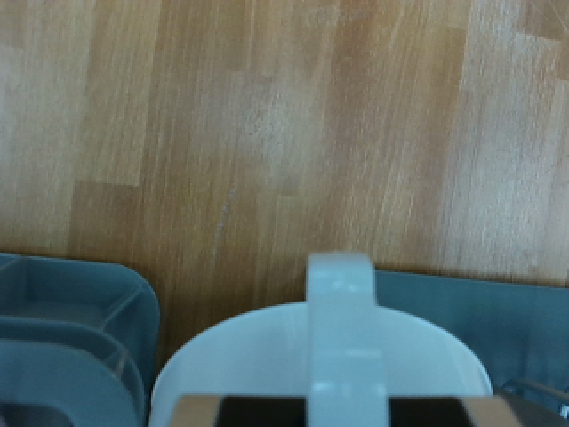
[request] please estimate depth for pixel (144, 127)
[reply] ~246mm.
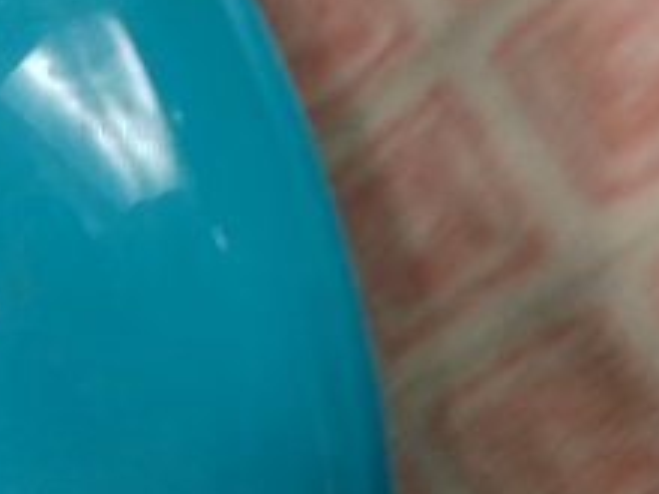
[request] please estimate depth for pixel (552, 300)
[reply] ~83mm.
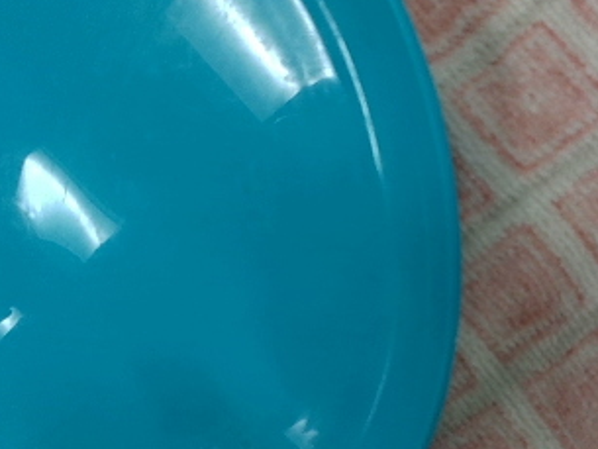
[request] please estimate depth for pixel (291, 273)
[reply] ~106mm.
